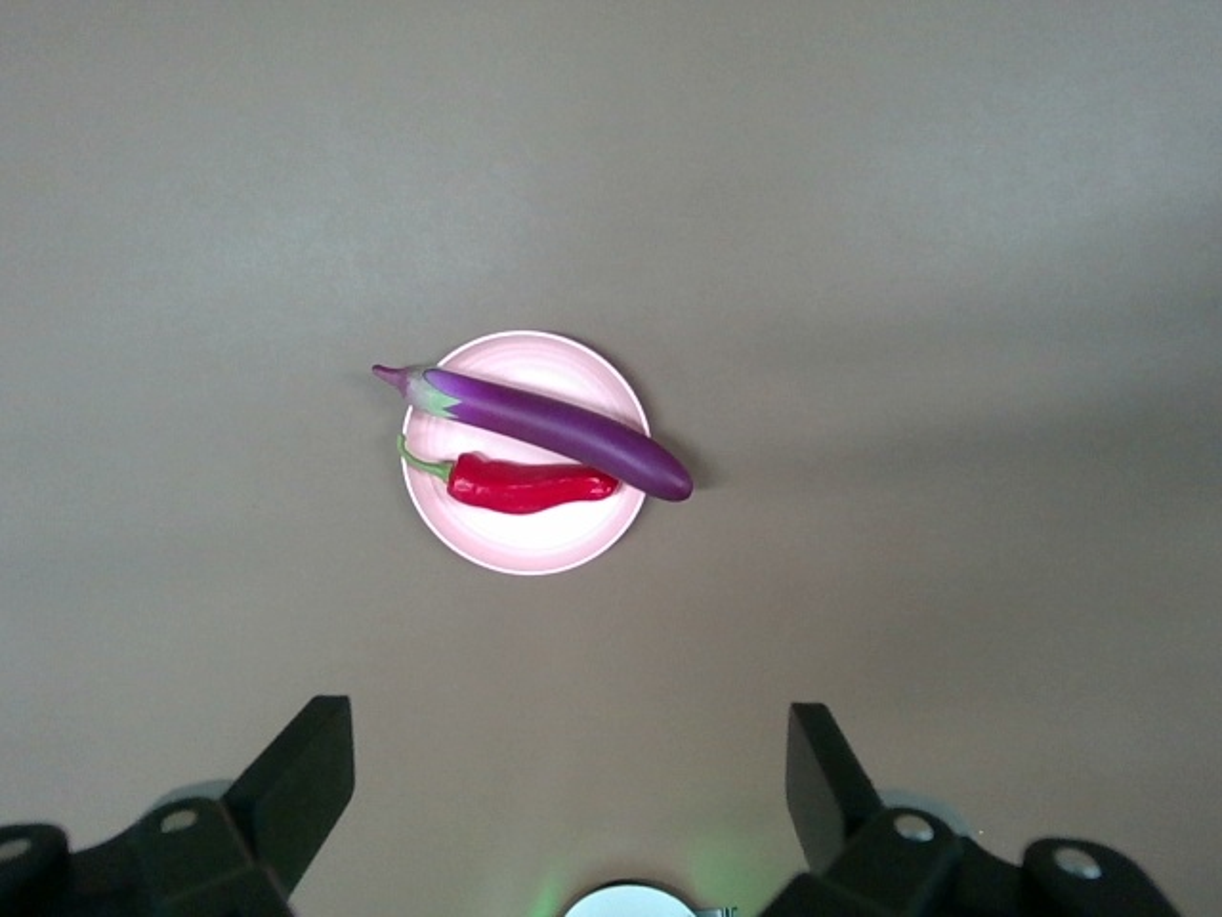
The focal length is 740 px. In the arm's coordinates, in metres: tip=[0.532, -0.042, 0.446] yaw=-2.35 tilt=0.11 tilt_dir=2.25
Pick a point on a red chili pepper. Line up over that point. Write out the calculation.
Red chili pepper: pixel (482, 482)
Spot straight below the gripper: (609, 446)
Gap right in the picture ≈ -0.100 m
Gap up in the picture ≈ -0.031 m
Picture right, in the arm's axes = (cos(yaw), sin(yaw)) = (cos(-2.35), sin(-2.35)) = (-0.703, -0.711)
Picture up, in the arm's axes = (-sin(yaw), cos(yaw)) = (0.711, -0.703)
Move = gap right · picture right + gap up · picture up = -0.100 · (-0.703, -0.711) + (-0.031) · (0.711, -0.703) = (0.048, 0.093) m
Goal = tip + move = (0.532, -0.042) + (0.048, 0.093) = (0.580, 0.051) m
Length of the move = √(0.048² + 0.093²) = 0.105 m
Lined up already (within 0.02 m)? 0.105 ≥ 0.02, so no
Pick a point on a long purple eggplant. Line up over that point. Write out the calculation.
Long purple eggplant: pixel (596, 440)
Spot straight below the gripper: (609, 446)
Gap right in the picture ≈ -0.009 m
Gap up in the picture ≈ 0.004 m
Picture right, in the arm's axes = (cos(yaw), sin(yaw)) = (cos(-2.35), sin(-2.35)) = (-0.703, -0.711)
Picture up, in the arm's axes = (-sin(yaw), cos(yaw)) = (0.711, -0.703)
Move = gap right · picture right + gap up · picture up = -0.009 · (-0.703, -0.711) + 0.004 · (0.711, -0.703) = (0.009, 0.004) m
Goal = tip + move = (0.532, -0.042) + (0.009, 0.004) = (0.541, -0.038) m
Length of the move = √(0.009² + 0.004²) = 0.010 m
Lined up already (within 0.02 m)? 0.010 < 0.02, so yes
